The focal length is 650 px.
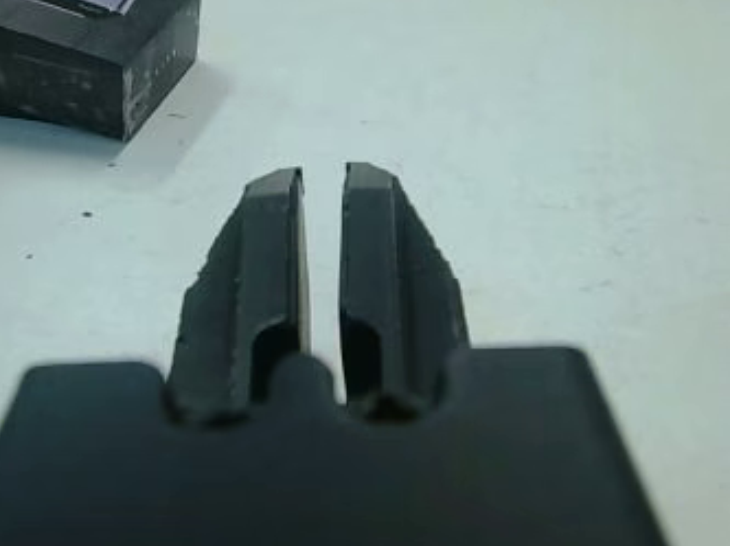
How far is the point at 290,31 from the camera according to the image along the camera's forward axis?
0.235m

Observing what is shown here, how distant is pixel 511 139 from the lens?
0.194m

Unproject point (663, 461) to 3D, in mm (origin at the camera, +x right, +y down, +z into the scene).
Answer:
(54, 34, 126)

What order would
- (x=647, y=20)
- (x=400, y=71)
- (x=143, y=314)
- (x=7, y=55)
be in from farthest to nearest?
(x=647, y=20), (x=400, y=71), (x=7, y=55), (x=143, y=314)

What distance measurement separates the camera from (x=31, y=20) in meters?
0.170

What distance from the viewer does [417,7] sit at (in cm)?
25.4

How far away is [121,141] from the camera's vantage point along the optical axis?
0.601ft

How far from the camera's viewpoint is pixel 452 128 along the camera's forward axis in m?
0.196

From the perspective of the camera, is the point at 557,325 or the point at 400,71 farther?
the point at 400,71

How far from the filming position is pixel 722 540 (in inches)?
4.60

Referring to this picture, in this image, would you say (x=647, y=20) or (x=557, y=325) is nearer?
(x=557, y=325)

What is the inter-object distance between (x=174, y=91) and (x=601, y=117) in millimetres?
136

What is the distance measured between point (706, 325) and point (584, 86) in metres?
0.099

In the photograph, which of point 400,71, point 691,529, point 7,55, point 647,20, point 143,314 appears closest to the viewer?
point 691,529

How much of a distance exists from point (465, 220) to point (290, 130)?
6.1 cm

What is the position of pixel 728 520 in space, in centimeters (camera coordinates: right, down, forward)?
(6.2, 4.2, 11.9)

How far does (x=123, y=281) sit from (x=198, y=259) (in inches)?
0.69

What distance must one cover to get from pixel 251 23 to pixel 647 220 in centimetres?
15.7

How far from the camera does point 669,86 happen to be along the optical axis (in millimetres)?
219

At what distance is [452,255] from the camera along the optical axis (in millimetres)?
159

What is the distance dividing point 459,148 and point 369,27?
8.1 cm

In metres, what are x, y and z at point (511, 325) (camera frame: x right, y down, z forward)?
(0.032, 0.011, 0.145)

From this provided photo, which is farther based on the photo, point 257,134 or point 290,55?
point 290,55
